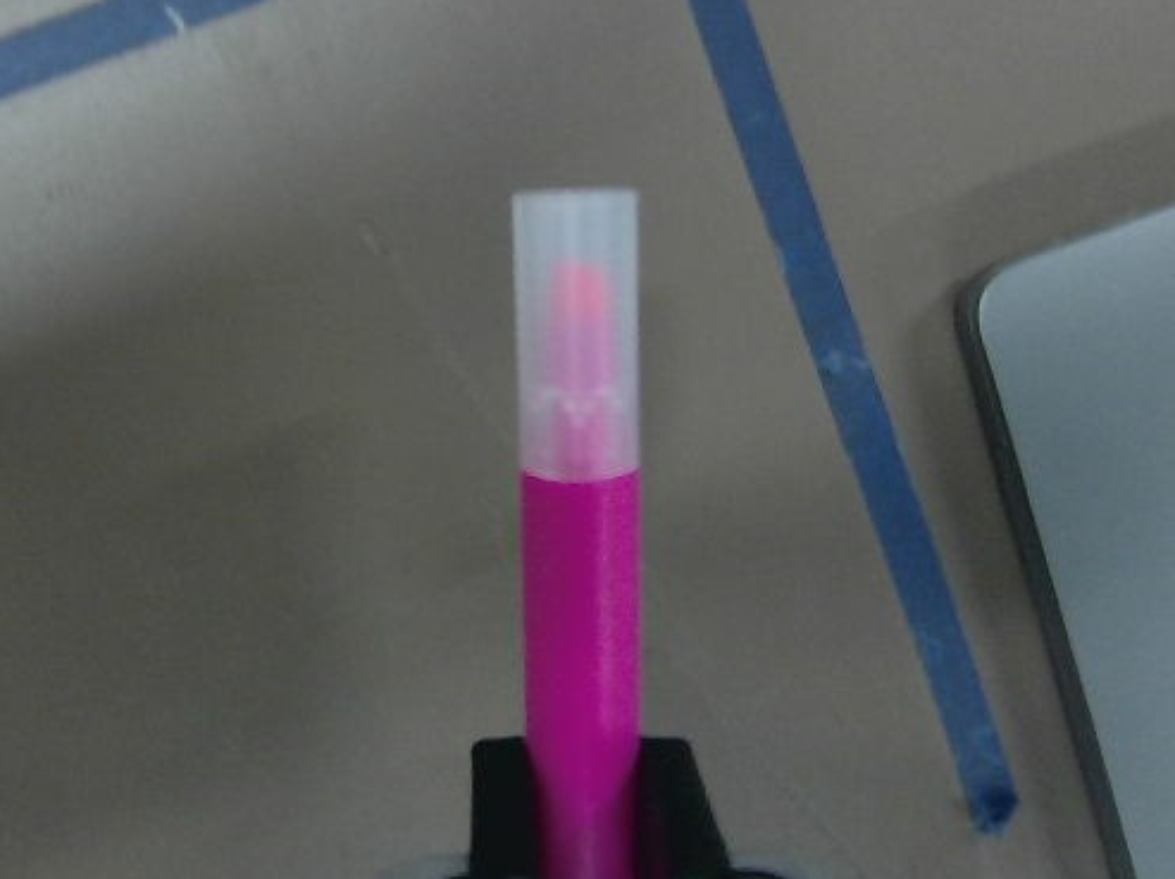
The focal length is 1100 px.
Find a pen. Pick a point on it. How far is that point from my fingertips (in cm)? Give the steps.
Where the fingertips would meet: pixel (580, 807), depth ≈ 16.0 cm
Pen: pixel (575, 239), depth ≈ 14.6 cm
Forward = object depth - fingertip depth = 14.6 - 16.0 = -1.4 cm
Right of the fingertips ≈ -0.2 cm
Down from the fingertips ≈ -8.0 cm
Straight-line distance = sqrt(forward^2 + right^2 + down^2) = sqrt((-1.4)^2 + (-0.2)^2 + (-8.0)^2) = 8.1 cm
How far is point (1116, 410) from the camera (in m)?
0.205
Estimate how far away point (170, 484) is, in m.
0.204
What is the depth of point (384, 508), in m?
0.208
